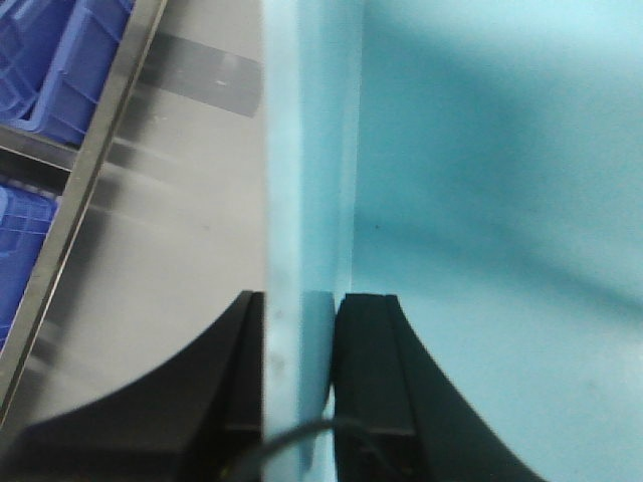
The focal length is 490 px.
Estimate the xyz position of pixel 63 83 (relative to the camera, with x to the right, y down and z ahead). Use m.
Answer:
(-0.384, -0.212, 0.780)

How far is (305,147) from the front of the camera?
0.08 metres

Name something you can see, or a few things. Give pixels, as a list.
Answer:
- steel bar (87, 191)

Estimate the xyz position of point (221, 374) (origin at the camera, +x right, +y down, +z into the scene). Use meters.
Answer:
(-0.014, 0.024, 0.077)

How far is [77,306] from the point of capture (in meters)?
1.09

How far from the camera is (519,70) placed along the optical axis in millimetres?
164

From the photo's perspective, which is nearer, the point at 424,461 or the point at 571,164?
the point at 424,461

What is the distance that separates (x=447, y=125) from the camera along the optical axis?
17.2 centimetres

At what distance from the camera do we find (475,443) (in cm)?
6.4

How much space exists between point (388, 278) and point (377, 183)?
36 mm

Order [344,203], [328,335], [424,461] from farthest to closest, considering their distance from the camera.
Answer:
[344,203], [328,335], [424,461]

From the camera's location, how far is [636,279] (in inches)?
6.59

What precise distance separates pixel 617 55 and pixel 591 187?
4.3cm

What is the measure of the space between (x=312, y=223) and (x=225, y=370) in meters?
0.03

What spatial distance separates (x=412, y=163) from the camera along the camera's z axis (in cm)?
17.7

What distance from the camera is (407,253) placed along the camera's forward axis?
0.18 m

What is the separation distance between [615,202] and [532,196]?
0.03 metres
